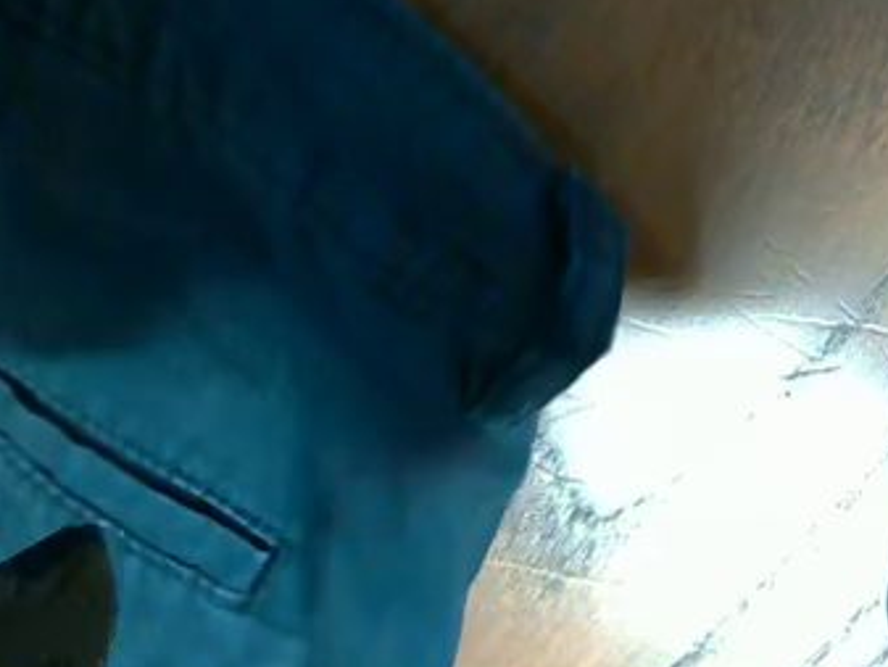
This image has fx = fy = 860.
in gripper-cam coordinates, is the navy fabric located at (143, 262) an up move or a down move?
up
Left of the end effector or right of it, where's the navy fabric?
left
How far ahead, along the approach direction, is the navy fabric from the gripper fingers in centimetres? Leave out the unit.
5.7
